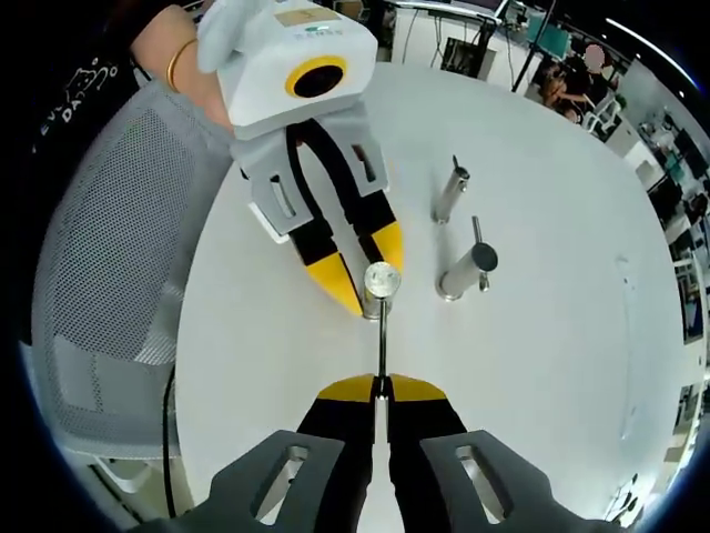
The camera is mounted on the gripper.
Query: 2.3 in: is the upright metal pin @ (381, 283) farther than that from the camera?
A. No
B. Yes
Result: B
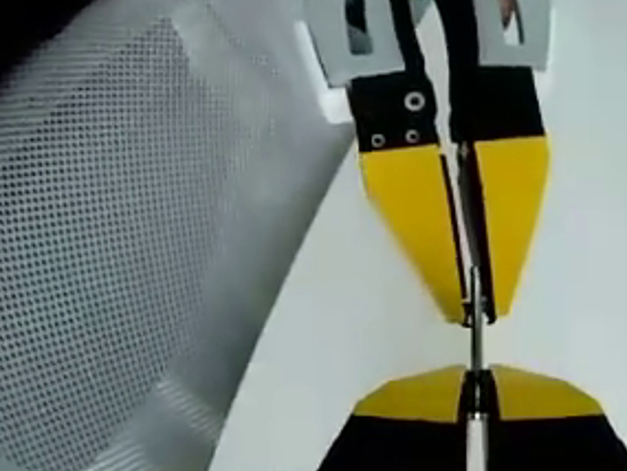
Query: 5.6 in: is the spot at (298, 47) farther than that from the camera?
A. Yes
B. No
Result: A
